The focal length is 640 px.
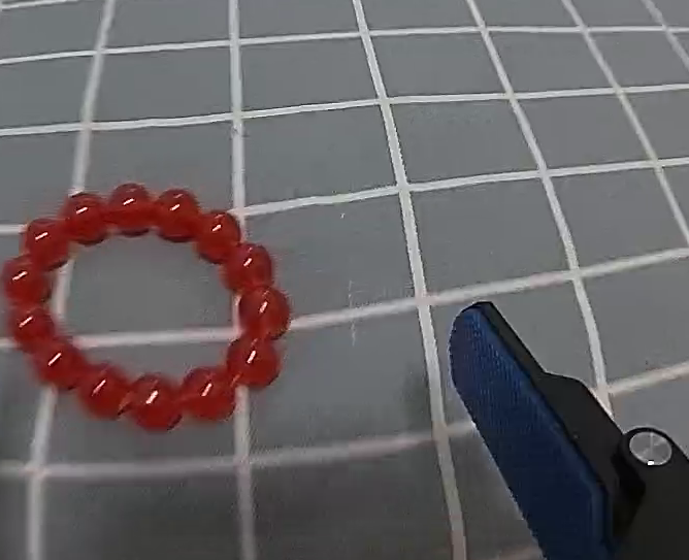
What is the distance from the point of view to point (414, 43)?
0.23 m

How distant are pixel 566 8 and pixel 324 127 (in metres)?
0.14

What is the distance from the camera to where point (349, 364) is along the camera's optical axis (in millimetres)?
163

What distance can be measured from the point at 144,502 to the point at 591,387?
11.9 cm

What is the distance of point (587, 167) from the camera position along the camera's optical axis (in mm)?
204

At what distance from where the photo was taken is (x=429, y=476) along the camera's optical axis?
15.2 cm

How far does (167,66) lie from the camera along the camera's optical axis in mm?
205

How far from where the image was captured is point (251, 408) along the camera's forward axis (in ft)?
0.50

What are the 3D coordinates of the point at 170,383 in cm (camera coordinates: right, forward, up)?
(-4.1, 15.0, -2.6)

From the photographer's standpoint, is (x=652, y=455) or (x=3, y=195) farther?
(x=3, y=195)

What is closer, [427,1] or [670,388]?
[670,388]

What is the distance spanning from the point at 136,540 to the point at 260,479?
3.2cm

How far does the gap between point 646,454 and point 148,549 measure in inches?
4.19

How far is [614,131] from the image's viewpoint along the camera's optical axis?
0.706 feet

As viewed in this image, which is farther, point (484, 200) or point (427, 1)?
point (427, 1)

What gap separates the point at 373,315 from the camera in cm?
17.0

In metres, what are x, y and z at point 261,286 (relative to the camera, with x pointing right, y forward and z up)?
(-0.021, 0.164, -0.002)
